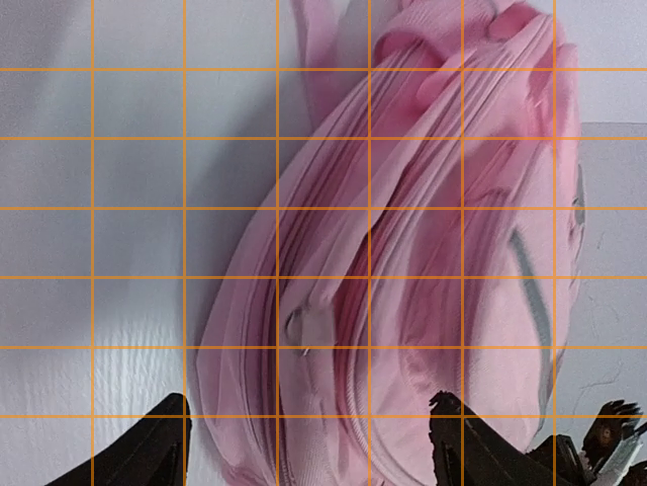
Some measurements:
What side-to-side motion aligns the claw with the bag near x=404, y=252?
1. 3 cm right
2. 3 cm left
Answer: 1
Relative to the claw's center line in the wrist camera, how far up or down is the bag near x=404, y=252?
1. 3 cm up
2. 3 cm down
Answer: 1
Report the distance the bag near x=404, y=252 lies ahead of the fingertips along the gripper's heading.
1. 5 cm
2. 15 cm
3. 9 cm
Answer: 1
